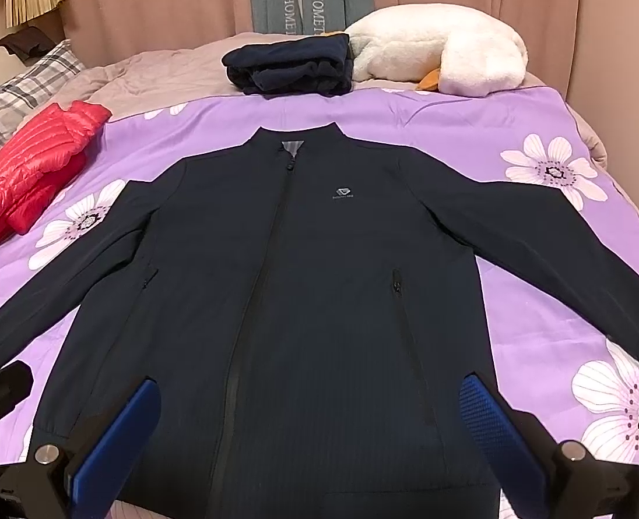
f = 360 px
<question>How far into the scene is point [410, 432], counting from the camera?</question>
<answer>0.277 m</answer>
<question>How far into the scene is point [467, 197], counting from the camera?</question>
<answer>0.481 m</answer>
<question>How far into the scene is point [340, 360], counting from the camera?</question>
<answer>0.337 m</answer>
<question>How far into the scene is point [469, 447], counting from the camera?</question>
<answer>0.256 m</answer>
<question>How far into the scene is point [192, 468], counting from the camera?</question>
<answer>0.264 m</answer>
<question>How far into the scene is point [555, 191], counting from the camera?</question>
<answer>0.450 m</answer>
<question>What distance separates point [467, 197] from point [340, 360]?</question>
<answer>0.305 m</answer>
